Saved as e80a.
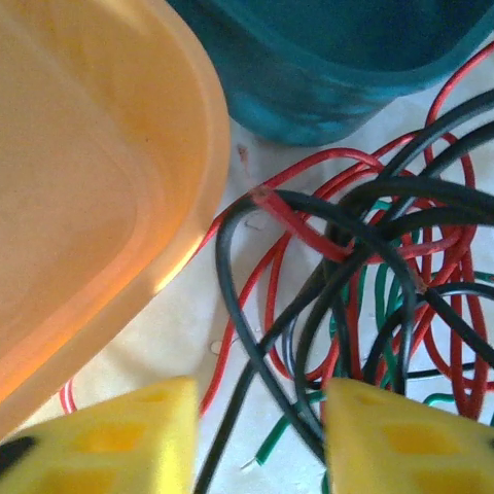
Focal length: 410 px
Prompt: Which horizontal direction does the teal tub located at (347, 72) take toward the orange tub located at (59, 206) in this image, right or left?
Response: Left.

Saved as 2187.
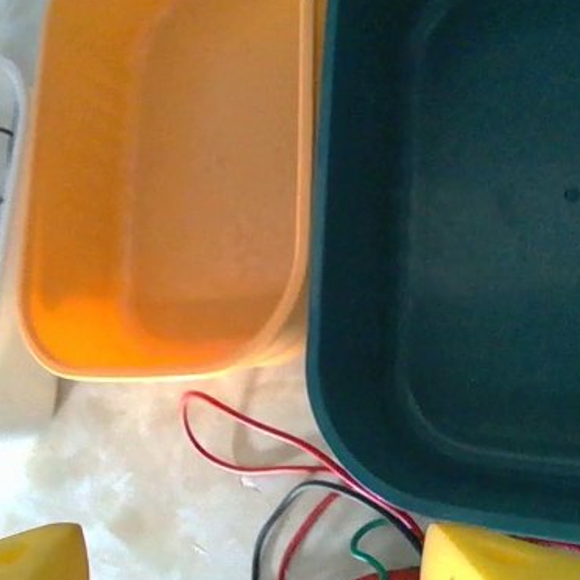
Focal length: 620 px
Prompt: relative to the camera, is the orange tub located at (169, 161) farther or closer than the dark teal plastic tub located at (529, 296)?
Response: Farther.

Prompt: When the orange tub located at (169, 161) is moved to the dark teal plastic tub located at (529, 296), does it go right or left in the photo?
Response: Right.

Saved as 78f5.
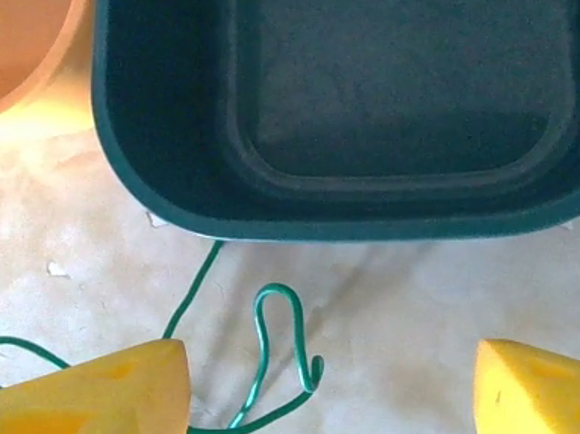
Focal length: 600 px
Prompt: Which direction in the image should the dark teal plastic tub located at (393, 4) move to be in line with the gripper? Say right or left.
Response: Left.

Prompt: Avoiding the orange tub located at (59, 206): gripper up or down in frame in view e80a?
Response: Down.

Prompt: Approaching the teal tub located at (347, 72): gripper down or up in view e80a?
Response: Up.

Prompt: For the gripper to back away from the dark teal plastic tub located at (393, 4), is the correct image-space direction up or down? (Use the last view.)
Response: Down.

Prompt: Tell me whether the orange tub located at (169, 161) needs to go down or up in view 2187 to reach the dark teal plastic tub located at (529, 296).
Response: Down.

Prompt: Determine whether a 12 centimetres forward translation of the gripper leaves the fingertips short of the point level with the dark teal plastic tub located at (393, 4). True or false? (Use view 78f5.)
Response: True.

